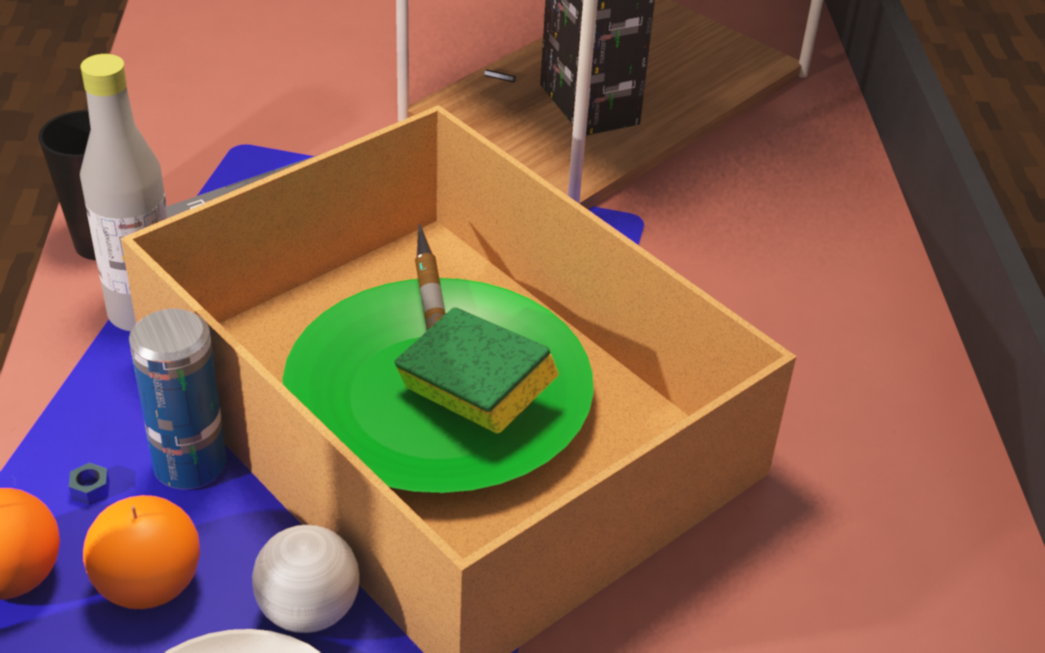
Query: distance camera the nut at (86, 477)
Result: Depth: 1.030m.
Query: distance from camera to the bottle at (117, 180)?
Result: It's roughly 1.063m from the lens.
Query: For this image, is the marker at (429, 281) less than 0.8m away from the camera?
Result: no
